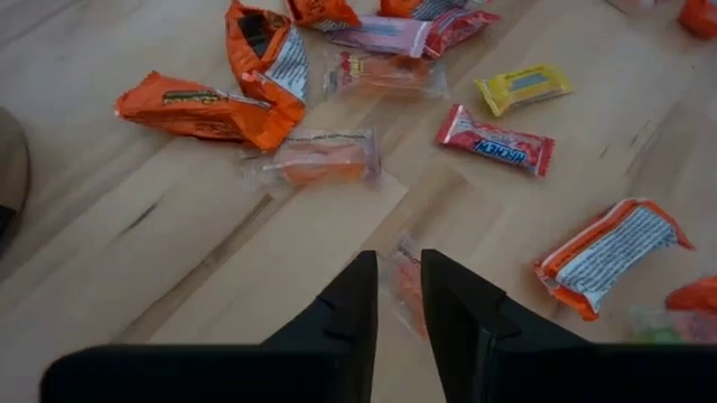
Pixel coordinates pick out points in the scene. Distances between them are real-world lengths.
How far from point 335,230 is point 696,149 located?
0.727ft

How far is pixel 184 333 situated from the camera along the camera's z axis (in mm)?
161

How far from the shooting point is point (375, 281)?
86mm

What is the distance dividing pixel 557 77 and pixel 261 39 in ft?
0.57

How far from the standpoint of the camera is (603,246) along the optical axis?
0.17m

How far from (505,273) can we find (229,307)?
13.4cm

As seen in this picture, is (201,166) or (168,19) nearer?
(201,166)

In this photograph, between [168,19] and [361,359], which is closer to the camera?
[361,359]

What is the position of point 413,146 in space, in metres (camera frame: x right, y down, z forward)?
(0.029, -0.033, 0.202)

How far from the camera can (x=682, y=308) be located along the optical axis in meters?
0.18

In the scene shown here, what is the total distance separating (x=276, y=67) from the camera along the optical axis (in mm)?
194

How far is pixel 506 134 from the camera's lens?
19.8 cm

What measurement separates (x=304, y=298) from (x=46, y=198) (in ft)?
0.45

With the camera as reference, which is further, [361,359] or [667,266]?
[667,266]

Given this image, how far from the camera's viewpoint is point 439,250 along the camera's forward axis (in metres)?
0.18

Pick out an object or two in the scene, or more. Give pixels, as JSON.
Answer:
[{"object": "small see-through wrapped sweet", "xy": [406, 284]}]

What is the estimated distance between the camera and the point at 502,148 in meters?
0.19

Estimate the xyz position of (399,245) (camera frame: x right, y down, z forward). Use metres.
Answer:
(0.019, 0.020, 0.182)
